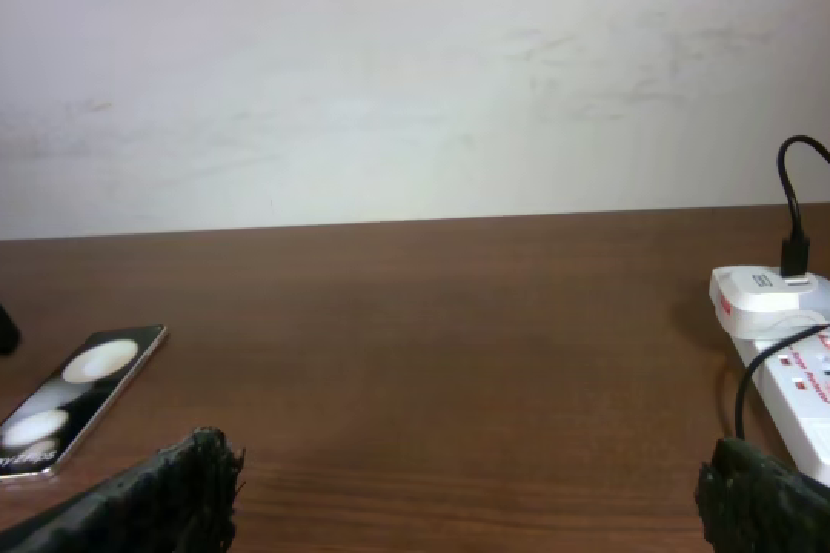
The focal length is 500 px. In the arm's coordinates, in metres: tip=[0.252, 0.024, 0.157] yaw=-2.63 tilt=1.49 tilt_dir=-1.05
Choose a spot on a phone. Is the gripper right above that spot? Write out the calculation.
Phone: pixel (33, 443)
Going straight down, the gripper lands: below the picture
Offset right in the picture ≈ -0.323 m
Offset up in the picture ≈ 0.174 m
Picture right, in the arm's axes = (cos(yaw), sin(yaw)) = (cos(-2.63), sin(-2.63)) = (-0.872, -0.490)
Picture up, in the arm's axes = (-sin(yaw), cos(yaw)) = (0.490, -0.872)
Move = offset right · picture right + offset up · picture up = -0.323 · (-0.872, -0.490) + 0.174 · (0.490, -0.872) = (0.367, 0.007) m
Target = tip + move = (0.252, 0.024) + (0.367, 0.007) = (0.619, 0.031) m
Distance to move = √(0.367² + 0.007²) = 0.367 m
Lined up (within 0.02 m)? 0.367 ≥ 0.02, so no
